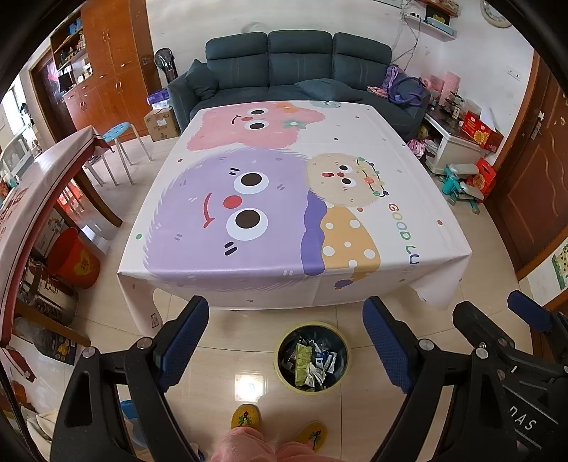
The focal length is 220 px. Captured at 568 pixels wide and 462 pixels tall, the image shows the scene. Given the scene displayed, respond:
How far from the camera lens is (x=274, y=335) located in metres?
0.842

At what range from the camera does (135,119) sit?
1.732 metres

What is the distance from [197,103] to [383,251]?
69.60 inches

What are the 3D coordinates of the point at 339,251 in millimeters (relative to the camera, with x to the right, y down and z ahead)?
(81, 15, 308)

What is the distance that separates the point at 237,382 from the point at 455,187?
5.910 ft

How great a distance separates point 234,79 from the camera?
1531mm

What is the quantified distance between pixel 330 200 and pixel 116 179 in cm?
204.0

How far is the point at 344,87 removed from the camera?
1.238m

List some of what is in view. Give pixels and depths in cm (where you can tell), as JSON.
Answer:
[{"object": "white cabinet", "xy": [458, 149], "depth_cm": 117.8}, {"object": "yellow-rimmed black trash bin", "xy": [276, 359], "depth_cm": 57.6}, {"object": "dark sofa", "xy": [302, 64], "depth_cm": 144.8}, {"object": "red bucket", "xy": [76, 261]}, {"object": "table", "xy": [355, 142], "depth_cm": 48.7}, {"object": "green wrapper", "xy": [302, 361], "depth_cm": 64.1}]

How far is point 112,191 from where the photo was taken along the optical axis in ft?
4.666

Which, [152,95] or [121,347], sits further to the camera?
[152,95]

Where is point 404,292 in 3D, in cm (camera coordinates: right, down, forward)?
(58.5, 24.9, 92.5)

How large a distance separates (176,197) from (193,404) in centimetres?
81.8

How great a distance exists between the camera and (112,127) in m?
1.727

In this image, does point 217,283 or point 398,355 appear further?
point 217,283

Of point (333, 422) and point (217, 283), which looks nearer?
point (217, 283)

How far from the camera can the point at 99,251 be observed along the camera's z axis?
108.7 cm

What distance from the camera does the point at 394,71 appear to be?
1.349 metres
